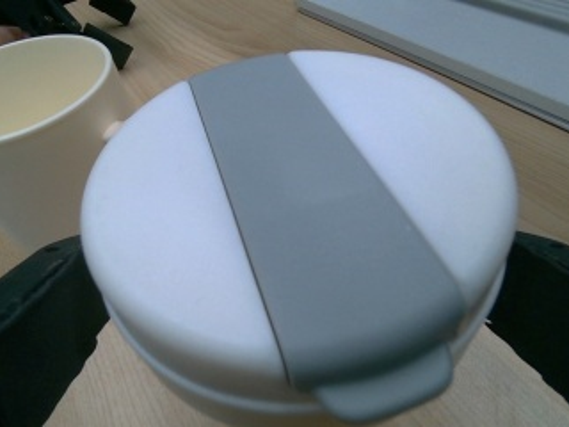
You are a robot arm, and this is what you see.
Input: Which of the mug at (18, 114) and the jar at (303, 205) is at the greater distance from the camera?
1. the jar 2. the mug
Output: 2. the mug
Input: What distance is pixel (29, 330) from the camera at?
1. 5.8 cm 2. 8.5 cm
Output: 1. 5.8 cm
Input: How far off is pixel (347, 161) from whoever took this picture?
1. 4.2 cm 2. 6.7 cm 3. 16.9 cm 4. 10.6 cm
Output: 2. 6.7 cm
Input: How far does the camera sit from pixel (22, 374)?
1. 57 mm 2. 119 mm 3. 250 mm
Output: 1. 57 mm
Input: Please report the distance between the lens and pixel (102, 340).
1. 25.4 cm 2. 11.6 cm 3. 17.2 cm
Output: 3. 17.2 cm
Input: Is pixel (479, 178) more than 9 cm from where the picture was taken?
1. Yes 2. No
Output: 2. No
